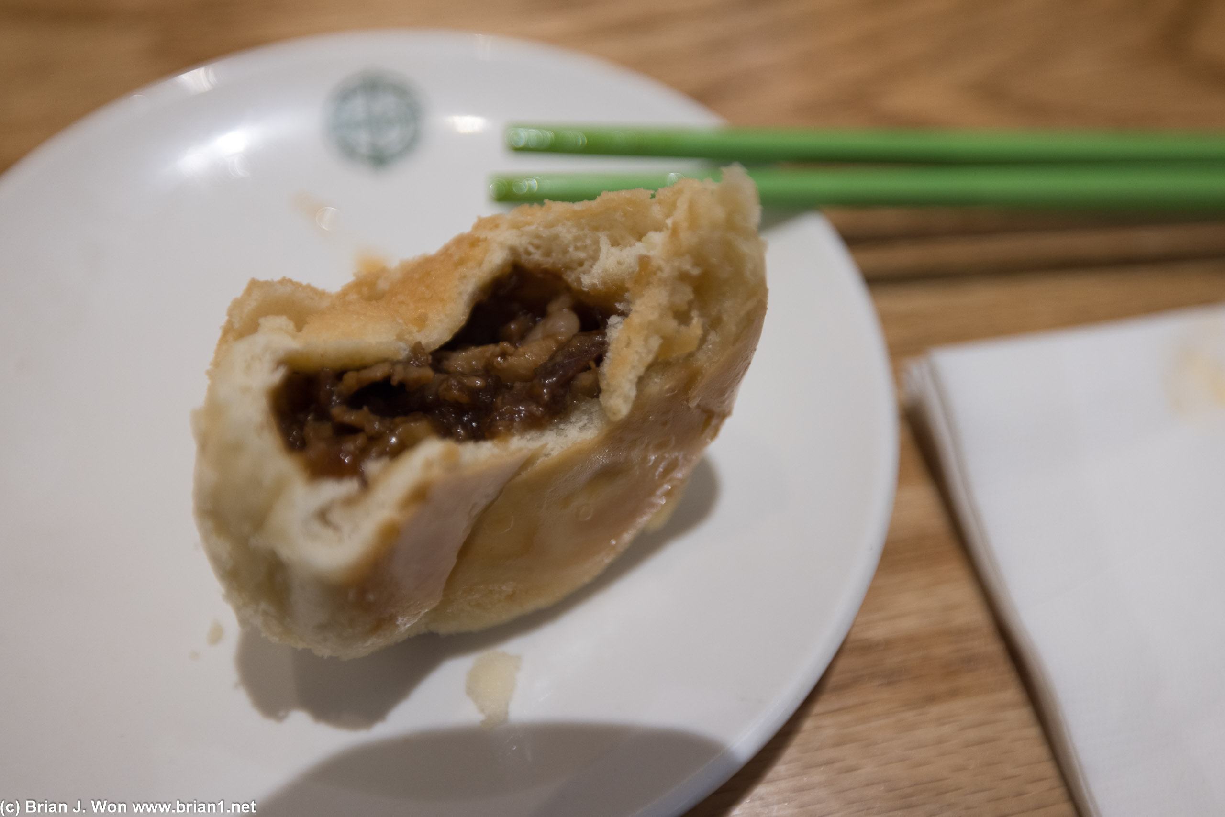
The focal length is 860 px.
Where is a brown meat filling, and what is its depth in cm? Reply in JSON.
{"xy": [451, 380], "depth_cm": 10.0}
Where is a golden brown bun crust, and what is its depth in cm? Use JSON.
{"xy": [502, 486], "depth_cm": 10.3}
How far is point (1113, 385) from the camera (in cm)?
14.7
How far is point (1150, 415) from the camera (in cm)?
14.6
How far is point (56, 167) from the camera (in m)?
0.141
